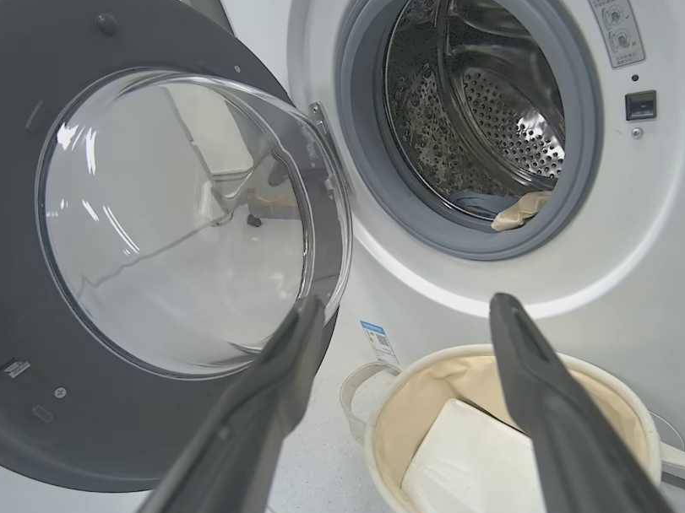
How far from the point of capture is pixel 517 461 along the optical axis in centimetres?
49.3

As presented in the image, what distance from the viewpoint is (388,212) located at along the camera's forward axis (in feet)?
1.942

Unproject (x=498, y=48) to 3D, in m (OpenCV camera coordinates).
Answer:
(0.258, -0.348, 0.651)

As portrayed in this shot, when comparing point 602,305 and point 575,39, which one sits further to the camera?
point 602,305

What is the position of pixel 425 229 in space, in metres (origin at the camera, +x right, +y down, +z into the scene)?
(0.114, -0.037, 0.568)

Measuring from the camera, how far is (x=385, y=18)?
1.517 ft

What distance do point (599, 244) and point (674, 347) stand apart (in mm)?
122

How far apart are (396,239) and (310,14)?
31.6 cm

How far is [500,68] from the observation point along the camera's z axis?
26.22 inches

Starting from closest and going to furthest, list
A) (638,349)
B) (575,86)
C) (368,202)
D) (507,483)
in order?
1. (575,86)
2. (638,349)
3. (507,483)
4. (368,202)

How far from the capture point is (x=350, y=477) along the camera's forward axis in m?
0.676

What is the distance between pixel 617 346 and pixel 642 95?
259mm

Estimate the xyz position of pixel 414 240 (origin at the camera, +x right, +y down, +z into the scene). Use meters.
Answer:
(0.104, -0.024, 0.596)

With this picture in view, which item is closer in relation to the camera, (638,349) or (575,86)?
(575,86)

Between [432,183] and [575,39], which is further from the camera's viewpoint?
[432,183]

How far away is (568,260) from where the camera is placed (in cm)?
42.2

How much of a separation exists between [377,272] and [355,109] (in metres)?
0.256

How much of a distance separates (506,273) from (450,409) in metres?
0.203

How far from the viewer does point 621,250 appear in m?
0.369

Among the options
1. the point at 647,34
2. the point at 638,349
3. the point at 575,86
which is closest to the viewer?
the point at 647,34

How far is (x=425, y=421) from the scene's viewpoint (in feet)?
1.771

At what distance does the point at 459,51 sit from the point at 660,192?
497 millimetres

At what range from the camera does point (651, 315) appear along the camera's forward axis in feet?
1.186
